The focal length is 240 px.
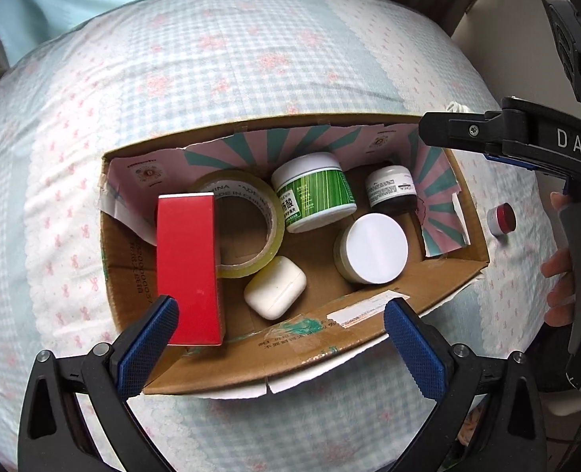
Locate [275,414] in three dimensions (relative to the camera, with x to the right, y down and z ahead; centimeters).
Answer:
(-1.4, 19.0, 20.7)

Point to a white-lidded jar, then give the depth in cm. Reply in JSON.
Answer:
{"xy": [374, 254], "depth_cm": 22.1}

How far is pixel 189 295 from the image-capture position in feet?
0.47

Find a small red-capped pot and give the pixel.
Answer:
(501, 221)

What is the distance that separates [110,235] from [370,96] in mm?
372

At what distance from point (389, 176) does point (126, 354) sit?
0.26 m

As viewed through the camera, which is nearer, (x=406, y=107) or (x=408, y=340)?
(x=408, y=340)

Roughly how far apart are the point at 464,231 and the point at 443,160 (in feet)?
0.25

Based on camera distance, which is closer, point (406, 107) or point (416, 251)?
point (416, 251)

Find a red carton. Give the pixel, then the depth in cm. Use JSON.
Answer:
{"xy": [187, 270], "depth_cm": 14.7}

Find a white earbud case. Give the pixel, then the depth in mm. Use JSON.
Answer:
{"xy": [275, 288], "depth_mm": 220}

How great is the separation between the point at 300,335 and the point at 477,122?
175mm

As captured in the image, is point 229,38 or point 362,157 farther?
point 229,38

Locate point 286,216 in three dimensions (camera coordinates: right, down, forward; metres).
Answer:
(-0.003, -0.017, 0.212)

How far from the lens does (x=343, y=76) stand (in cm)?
30.9

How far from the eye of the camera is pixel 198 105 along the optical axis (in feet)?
0.84

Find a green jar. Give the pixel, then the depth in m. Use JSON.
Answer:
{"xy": [314, 191], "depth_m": 0.198}

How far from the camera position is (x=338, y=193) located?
20.1cm

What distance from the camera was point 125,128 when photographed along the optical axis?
0.23 meters

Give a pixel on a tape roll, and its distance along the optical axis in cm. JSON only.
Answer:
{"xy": [243, 220], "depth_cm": 24.1}

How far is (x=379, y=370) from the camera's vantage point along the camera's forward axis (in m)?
0.24

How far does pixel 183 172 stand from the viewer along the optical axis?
0.618 feet

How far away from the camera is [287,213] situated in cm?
21.0
